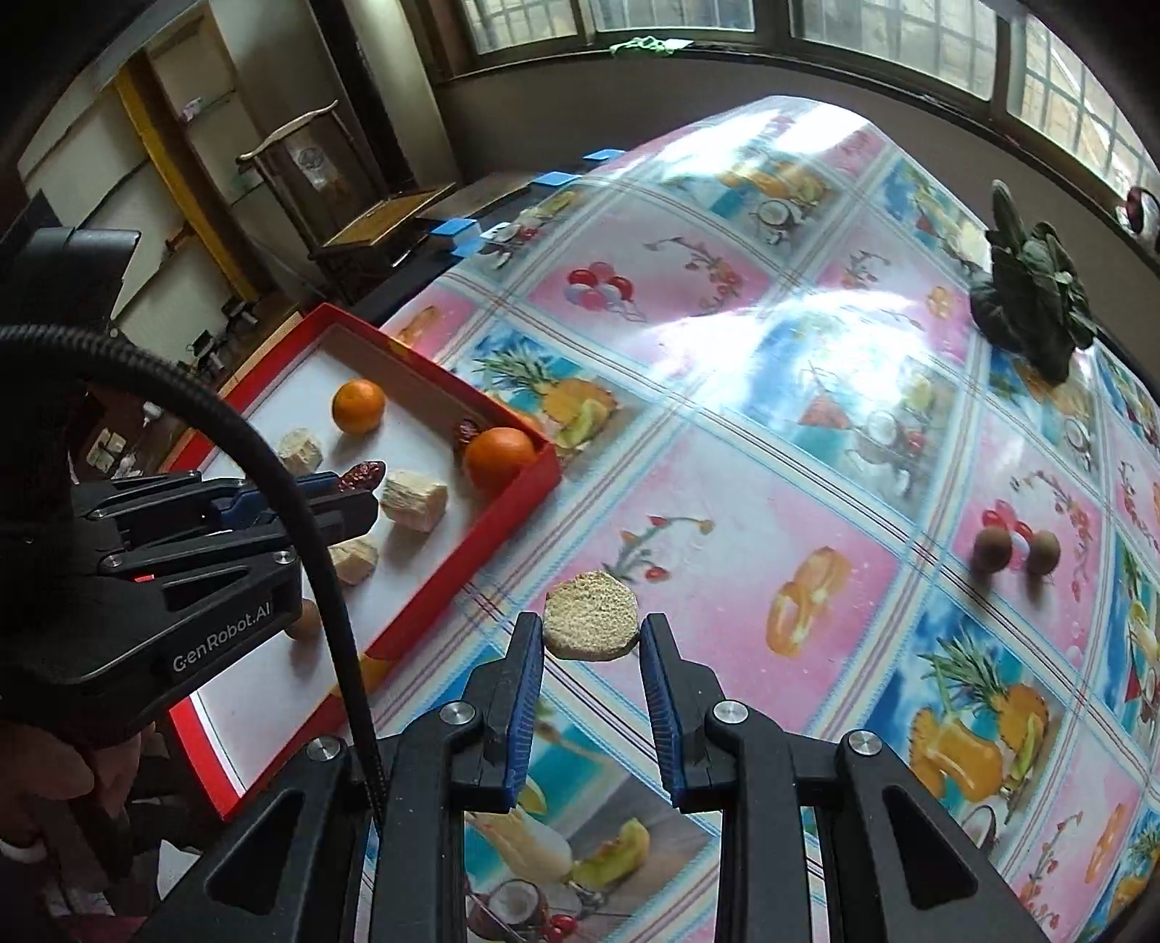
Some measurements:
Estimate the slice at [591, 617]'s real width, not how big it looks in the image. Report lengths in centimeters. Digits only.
2.6
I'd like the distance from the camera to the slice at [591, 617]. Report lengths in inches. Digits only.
4.7
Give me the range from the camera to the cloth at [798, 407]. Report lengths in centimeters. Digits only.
21.8
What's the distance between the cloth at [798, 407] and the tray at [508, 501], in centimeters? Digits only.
16.0
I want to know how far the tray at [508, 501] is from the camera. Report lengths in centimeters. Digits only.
19.2
